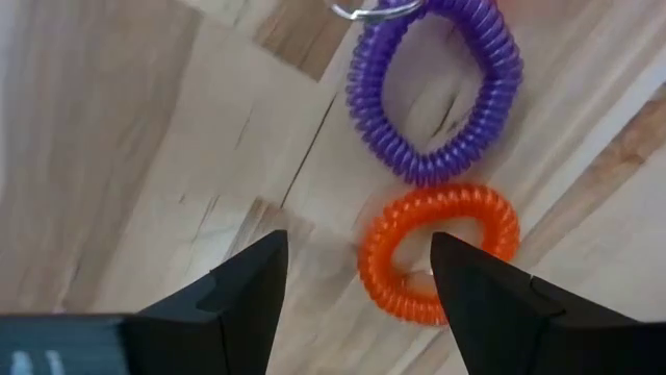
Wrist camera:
For the purple keychain located at (436, 92) versus the point at (146, 291), the deeper object is the point at (146, 291).
The purple keychain located at (436, 92) and the orange keychain located at (387, 235) are 4.4 cm apart.
The camera is separated from the orange keychain located at (387, 235) by 10.3 cm.
The range from the camera to the point at (57, 160) is 9.5 cm.
For the point at (527, 92) versus the point at (150, 297), the deeper object is the point at (150, 297).
The distance from the camera to the point at (616, 142) is 10.0 cm.
Measured from the camera, the point at (215, 139) is 9.4 cm away.
